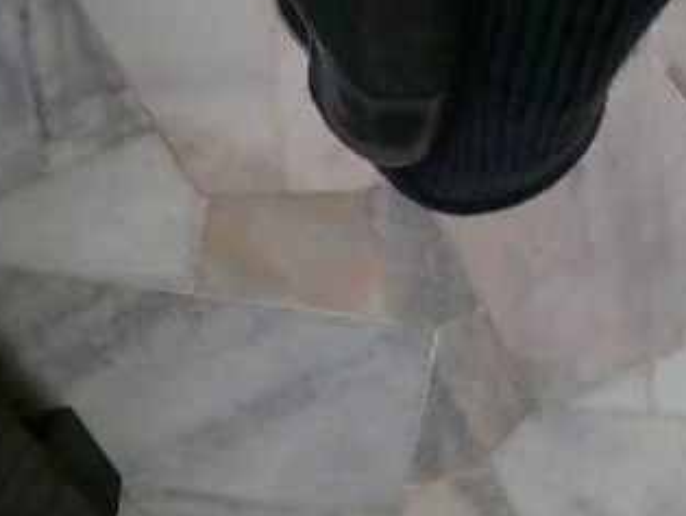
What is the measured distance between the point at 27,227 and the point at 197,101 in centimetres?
22.4

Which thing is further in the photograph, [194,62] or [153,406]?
[153,406]

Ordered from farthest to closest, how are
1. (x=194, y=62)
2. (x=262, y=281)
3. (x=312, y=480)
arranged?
(x=312, y=480), (x=262, y=281), (x=194, y=62)

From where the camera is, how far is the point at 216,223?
2.726 ft

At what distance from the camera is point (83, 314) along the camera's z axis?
0.903 metres

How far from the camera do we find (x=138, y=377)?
935 millimetres

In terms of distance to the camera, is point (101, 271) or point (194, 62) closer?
point (194, 62)

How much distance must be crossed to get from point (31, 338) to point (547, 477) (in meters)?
0.562

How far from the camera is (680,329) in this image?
32.68 inches

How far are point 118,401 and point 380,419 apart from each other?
0.277 metres

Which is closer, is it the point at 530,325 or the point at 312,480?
the point at 530,325

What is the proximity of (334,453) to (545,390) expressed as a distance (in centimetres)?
23.9

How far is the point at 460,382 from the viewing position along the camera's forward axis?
89.0 centimetres

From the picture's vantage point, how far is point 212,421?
95.2 centimetres

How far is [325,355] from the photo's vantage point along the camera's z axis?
35.13 inches

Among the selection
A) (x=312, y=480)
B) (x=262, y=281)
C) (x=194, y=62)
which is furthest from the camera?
(x=312, y=480)

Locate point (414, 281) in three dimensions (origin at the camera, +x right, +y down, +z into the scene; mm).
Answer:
(70, 22, 836)

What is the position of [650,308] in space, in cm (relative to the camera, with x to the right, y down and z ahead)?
(29.6, 4.8, 82.1)

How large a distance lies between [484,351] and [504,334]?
0.028m

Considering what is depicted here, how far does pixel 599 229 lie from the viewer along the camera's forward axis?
78.4 cm

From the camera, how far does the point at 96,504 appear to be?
0.941 metres

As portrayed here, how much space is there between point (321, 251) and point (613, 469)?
15.80 inches

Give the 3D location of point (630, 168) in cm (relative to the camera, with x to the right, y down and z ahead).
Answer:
(25.4, -7.9, 74.9)
